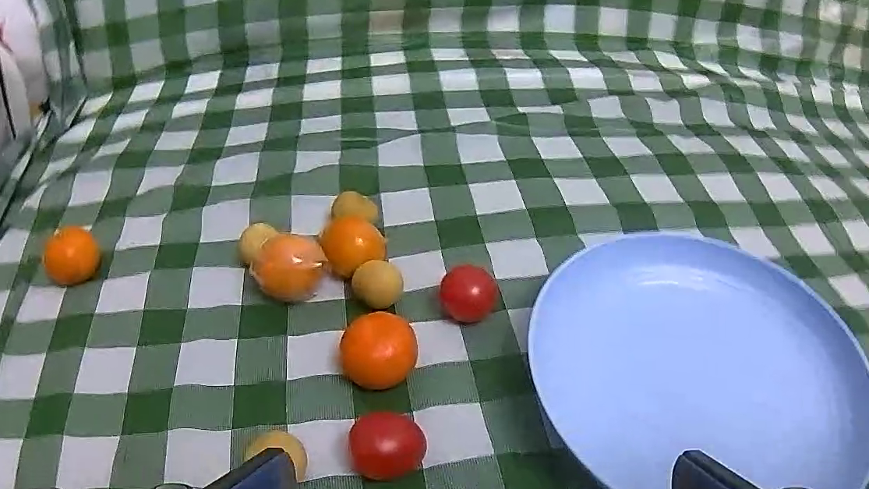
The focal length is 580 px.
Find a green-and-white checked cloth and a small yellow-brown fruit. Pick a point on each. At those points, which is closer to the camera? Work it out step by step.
Green-and-white checked cloth: at (544, 24), depth ≈ 57.1 cm
Small yellow-brown fruit: at (376, 281), depth ≈ 31.9 cm
Depths: 31.9 < 57.1
Answer: small yellow-brown fruit
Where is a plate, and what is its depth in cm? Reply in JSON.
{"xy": [665, 345], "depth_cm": 31.7}
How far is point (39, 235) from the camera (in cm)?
32.7
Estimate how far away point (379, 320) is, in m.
0.281
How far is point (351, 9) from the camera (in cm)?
51.2
